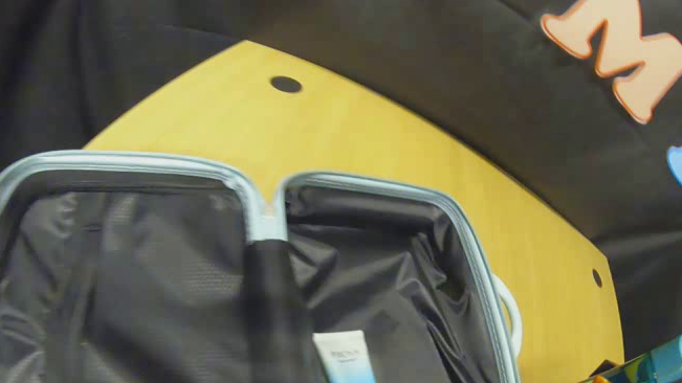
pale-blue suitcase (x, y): [106, 162]
